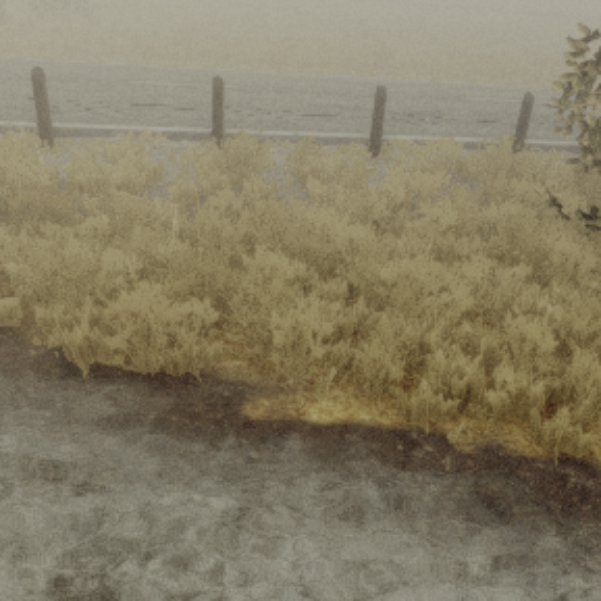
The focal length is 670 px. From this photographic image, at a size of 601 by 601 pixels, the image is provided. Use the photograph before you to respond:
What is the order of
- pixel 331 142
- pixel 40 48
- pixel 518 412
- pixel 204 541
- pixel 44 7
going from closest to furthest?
pixel 204 541 → pixel 518 412 → pixel 331 142 → pixel 40 48 → pixel 44 7

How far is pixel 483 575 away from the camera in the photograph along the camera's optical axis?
365 cm

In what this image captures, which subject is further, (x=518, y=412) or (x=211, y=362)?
(x=211, y=362)

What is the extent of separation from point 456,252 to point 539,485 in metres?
3.71

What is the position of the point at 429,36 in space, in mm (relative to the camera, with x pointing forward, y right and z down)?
(32223, 5845, -11471)

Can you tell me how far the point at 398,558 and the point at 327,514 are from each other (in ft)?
1.73

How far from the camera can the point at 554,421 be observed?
475 cm

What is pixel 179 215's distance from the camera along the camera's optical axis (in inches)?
309

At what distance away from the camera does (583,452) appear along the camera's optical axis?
182 inches

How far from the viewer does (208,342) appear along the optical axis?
19.1 feet

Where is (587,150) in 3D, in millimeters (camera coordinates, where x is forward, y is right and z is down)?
(9455, 3914, -1945)

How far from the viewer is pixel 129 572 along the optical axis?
3.54 metres

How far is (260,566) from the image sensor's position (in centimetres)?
361

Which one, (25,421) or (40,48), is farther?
(40,48)

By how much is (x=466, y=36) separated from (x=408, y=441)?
99.0 feet

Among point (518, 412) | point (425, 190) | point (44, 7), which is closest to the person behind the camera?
point (518, 412)

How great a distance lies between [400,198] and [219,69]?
1109cm

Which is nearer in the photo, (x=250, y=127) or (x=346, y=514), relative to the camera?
(x=346, y=514)

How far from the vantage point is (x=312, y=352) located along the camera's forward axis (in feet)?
16.7

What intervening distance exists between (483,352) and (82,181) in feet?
17.7

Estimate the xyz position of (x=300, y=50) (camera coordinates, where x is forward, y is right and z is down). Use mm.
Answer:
(22258, 41, -7479)

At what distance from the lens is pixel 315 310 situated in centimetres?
534

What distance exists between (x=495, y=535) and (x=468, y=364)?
1546 millimetres
